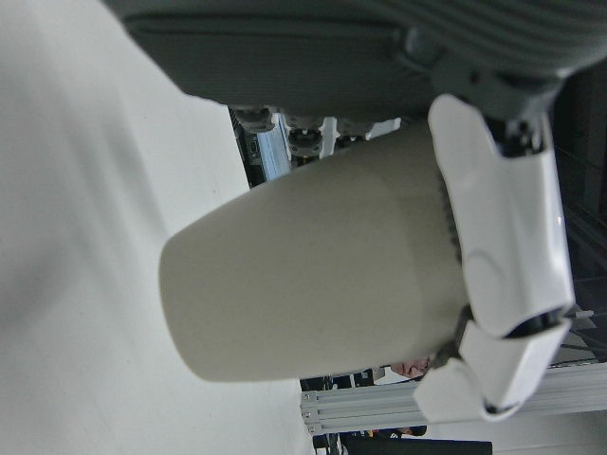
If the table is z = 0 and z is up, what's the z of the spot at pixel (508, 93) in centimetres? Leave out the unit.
16.8
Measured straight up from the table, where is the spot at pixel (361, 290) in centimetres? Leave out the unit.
14.0
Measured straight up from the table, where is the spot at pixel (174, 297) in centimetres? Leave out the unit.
8.5
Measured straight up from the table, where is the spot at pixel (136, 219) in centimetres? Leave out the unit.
0.0
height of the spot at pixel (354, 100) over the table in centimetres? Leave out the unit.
14.5
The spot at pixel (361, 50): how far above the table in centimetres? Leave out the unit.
14.7
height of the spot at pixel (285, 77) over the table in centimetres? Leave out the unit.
13.3
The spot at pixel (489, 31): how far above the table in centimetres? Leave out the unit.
16.4
